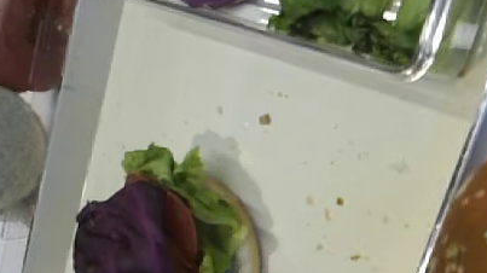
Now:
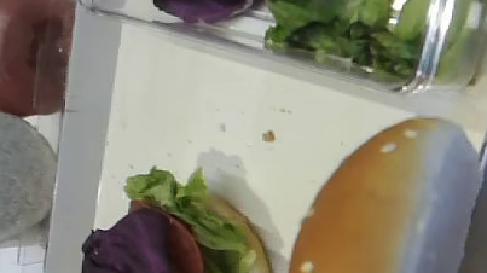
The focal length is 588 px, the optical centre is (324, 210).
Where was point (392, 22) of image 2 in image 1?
[389, 15]
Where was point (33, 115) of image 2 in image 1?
[27, 91]
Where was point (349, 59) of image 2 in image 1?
[350, 47]
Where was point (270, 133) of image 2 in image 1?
[266, 116]
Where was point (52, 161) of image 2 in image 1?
[42, 137]
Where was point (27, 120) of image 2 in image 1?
[21, 95]
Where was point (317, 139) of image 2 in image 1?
[312, 123]
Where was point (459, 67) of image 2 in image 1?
[451, 58]
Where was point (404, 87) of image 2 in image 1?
[404, 68]
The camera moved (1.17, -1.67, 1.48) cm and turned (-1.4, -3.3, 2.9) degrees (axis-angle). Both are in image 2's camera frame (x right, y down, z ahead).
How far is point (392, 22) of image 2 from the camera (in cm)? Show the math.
Same point in image 1: (389, 15)
Lens distortion: small
Corrected for the turn = (389, 15) rotated by (1.4, 3.3, -2.9) degrees = (414, -7)
Shift in y = -7 - 22 = -29 px
Pixels from centre = -7 - 210 = -217 px
Depth = (focal length · move down - pixels from centre · move ahead) / shift = (588 · (-1.67) - (-217) · 1.48) / (-29) = (-981.96 - (-321.16)) / (-29) = -660.8 / (-29) = 22.8 cm
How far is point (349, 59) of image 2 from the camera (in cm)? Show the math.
Same point in image 1: (350, 47)
Lens distortion: small
Corrected for the turn = (350, 47) rotated by (1.4, 3.3, -2.9) degrees = (376, 29)
Shift in y = 29 - 59 = -30 px
Pixels from centre = 29 - 210 = -181 px
Depth = (focal length · move down - pixels from centre · move ahead) / shift = (588 · (-1.67) - (-181) · 1.48) / (-30) = (-981.96 - (-267.88)) / (-30) = -714.08 / (-30) = 23.8 cm
